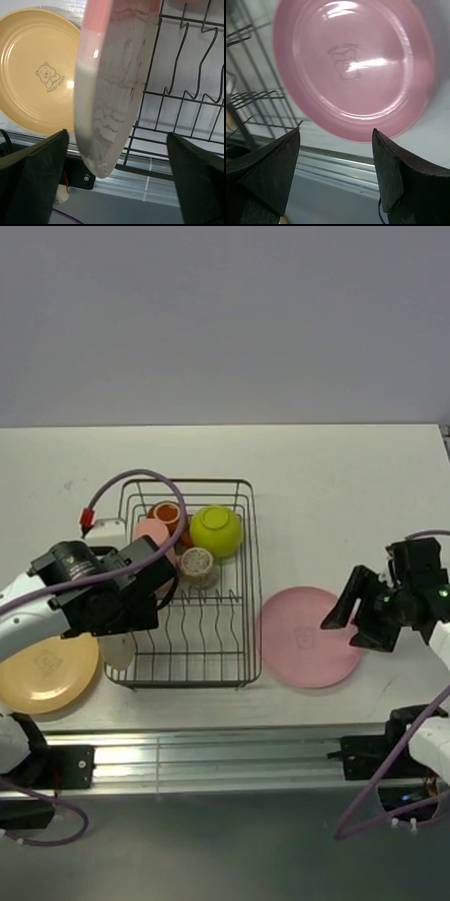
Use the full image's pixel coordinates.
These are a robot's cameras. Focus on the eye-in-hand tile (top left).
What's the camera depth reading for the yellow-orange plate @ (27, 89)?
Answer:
0.332 meters
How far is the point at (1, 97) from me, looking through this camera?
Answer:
0.332 meters
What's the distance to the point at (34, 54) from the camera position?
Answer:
0.310 meters
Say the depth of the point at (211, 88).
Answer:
0.281 meters
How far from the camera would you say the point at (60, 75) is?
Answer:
0.315 meters
